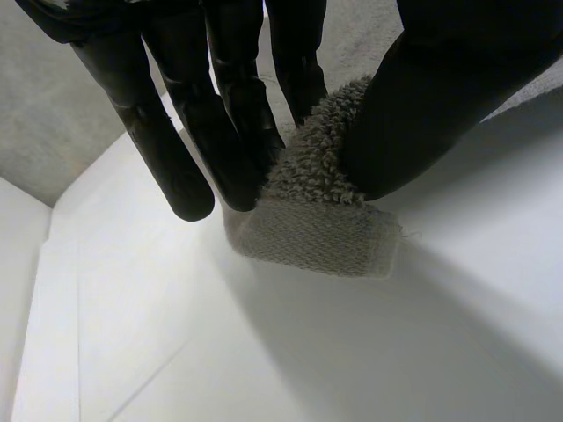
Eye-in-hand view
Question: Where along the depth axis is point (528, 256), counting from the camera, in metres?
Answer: ~0.14 metres.

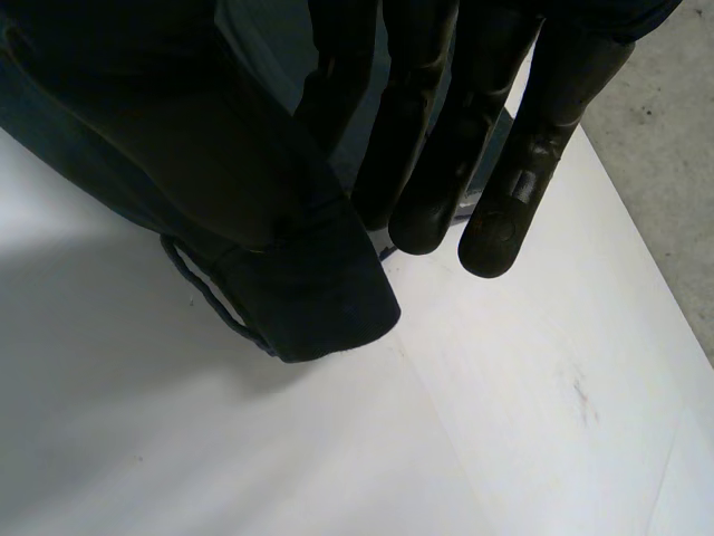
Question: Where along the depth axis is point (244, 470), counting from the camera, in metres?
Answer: ~0.17 metres.

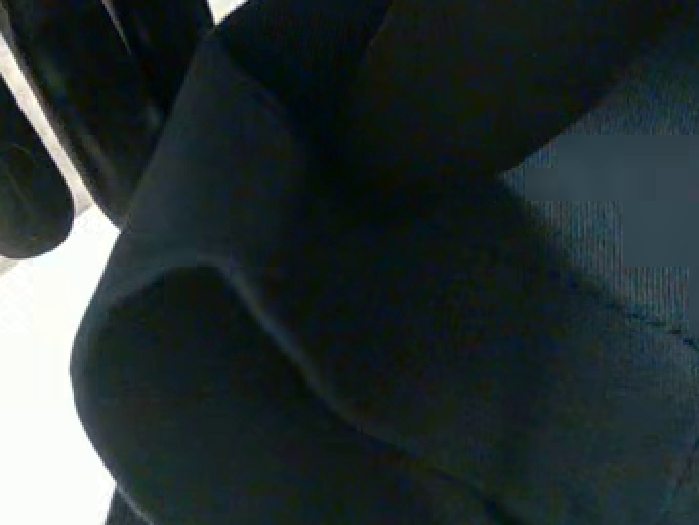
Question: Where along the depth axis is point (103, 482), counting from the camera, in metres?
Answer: ~0.37 metres.

